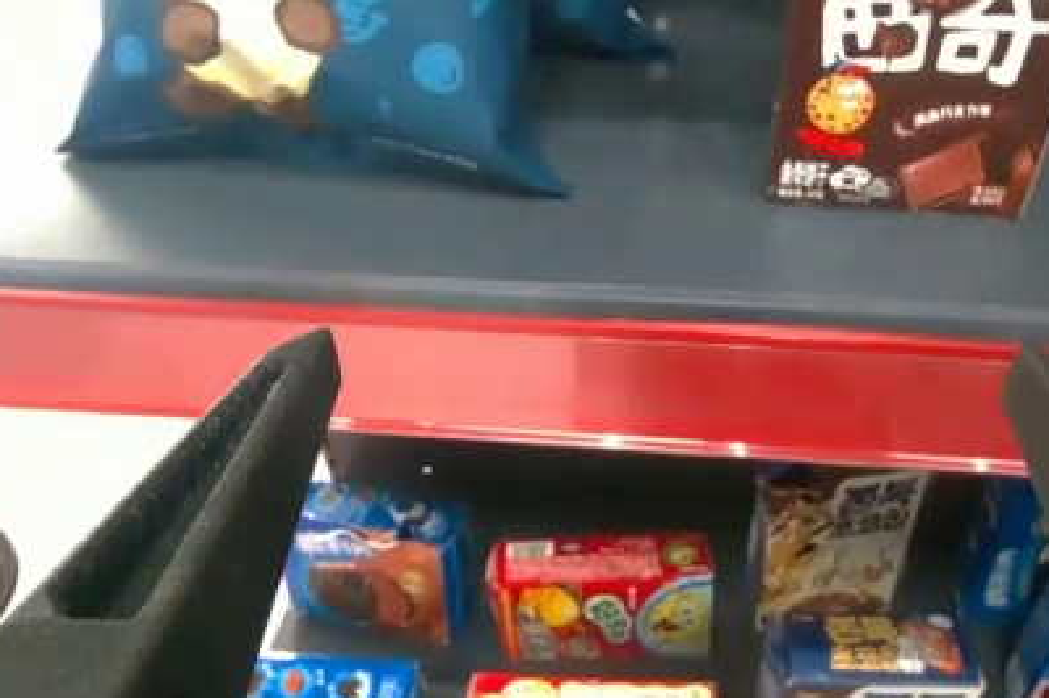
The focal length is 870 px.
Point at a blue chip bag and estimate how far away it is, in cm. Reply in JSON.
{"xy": [321, 51], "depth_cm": 27.3}
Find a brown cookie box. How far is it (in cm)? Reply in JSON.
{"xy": [937, 17], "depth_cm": 25.8}
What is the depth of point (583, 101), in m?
0.372
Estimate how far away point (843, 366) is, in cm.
25.7
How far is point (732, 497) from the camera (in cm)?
64.4
